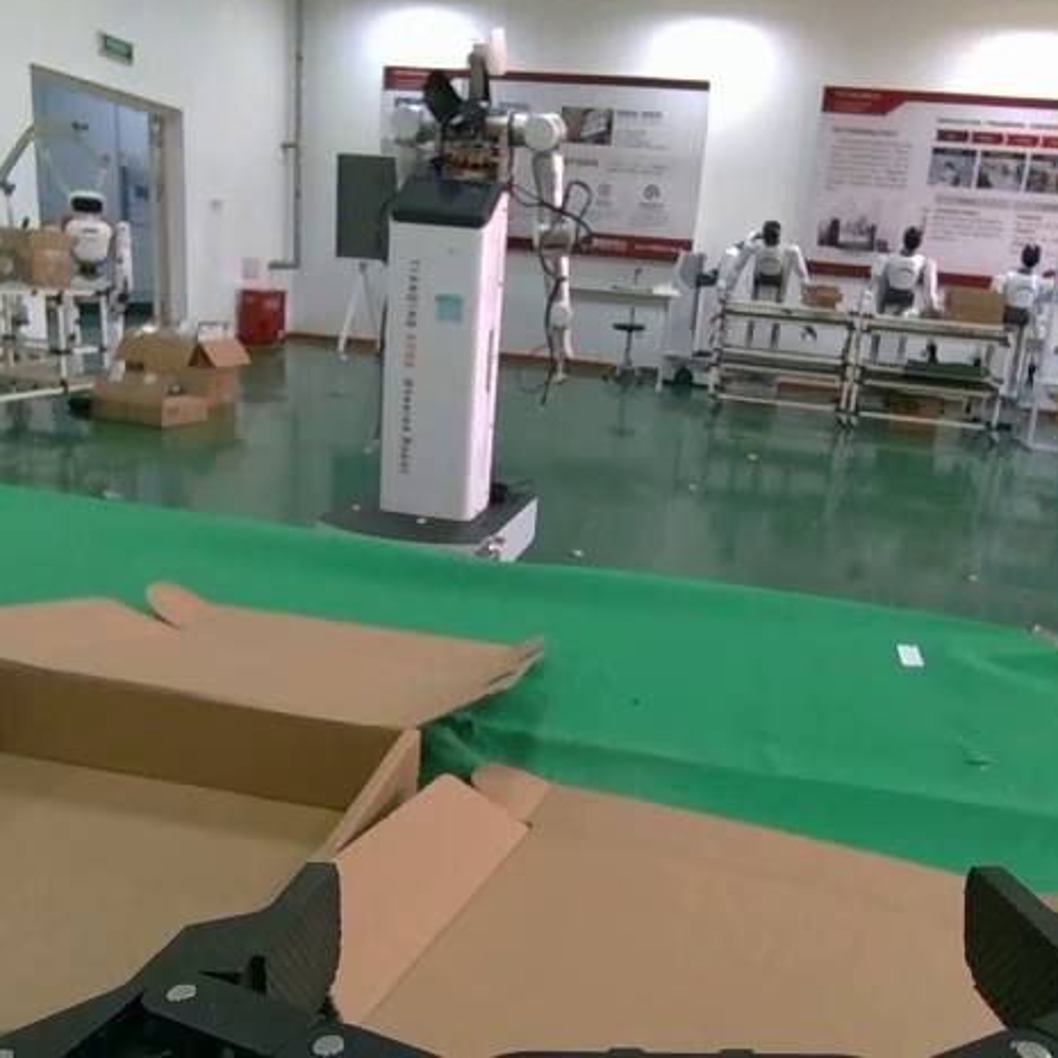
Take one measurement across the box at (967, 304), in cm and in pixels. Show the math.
Real size ≈ 37.9 cm
Opposite edges: (944, 301), (1005, 310)
Size in the image = √((1005 - 944)² + (310 - 301)²) = 62 px
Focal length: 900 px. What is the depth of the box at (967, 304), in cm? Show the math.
Distance = focal length · real size / size in the image = 900 · 37.9 / 62 = 550.2 cm
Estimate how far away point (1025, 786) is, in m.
0.532
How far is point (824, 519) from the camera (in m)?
3.982
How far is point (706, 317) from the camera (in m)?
6.394
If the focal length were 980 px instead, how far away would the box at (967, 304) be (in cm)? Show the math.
Distance = focal length · real size / size in the image = 980 · 37.9 / 62 = 599.1 cm
